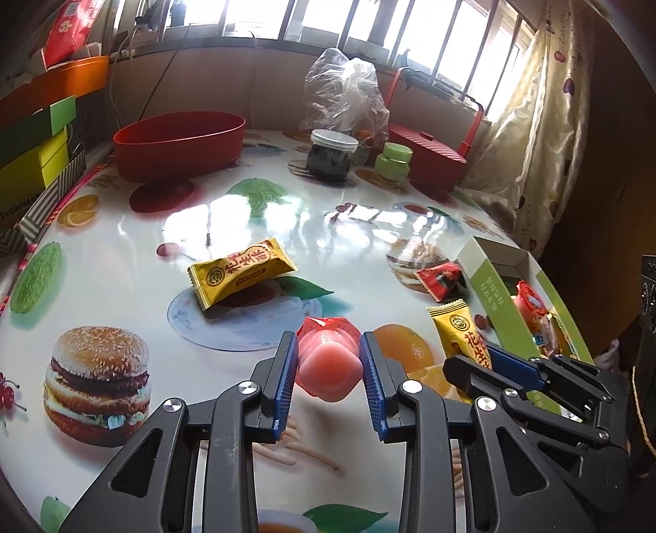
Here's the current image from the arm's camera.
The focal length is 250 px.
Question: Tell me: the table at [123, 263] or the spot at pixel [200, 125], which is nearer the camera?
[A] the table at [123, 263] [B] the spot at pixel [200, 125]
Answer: [A]

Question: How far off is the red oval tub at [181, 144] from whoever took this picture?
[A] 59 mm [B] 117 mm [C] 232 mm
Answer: [C]

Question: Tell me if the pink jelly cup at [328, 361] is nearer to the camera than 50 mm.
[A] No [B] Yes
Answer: [A]

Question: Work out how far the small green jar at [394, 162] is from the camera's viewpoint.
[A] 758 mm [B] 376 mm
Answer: [B]

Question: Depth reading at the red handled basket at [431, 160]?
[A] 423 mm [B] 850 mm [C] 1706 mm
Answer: [A]

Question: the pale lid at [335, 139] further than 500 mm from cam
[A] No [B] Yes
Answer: [A]

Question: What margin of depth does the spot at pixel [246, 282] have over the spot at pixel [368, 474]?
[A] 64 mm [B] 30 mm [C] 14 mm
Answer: [A]

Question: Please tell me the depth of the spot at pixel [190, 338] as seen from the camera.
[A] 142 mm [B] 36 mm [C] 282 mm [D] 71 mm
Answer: [A]

